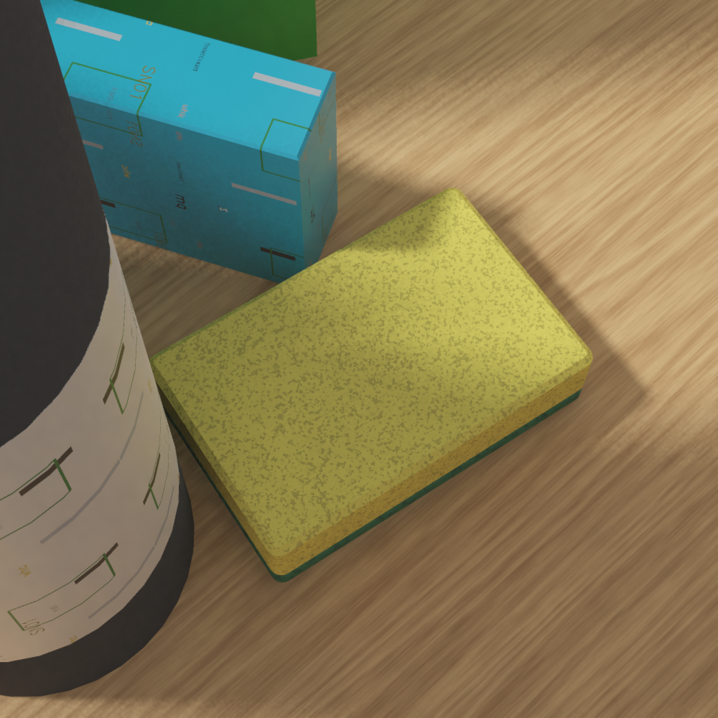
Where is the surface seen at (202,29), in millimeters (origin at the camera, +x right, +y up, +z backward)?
(-50, 105, -442)

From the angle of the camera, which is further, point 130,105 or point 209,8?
point 209,8

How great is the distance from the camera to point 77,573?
1.004 feet

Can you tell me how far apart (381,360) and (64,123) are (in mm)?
185

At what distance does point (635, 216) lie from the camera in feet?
1.447

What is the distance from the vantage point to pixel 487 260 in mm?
403

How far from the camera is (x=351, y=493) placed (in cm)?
37.2

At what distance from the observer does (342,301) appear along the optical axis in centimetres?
39.7

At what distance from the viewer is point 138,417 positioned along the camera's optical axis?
0.294 metres

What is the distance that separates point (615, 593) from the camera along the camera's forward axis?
388mm

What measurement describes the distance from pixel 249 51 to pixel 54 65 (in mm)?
173

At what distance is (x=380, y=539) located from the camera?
0.394 meters

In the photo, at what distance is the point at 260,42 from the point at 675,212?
14.5cm

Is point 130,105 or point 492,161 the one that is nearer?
point 130,105

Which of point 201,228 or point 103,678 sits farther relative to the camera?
point 201,228

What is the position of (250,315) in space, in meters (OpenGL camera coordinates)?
(-0.031, 0.012, -0.395)

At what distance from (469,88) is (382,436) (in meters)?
0.142
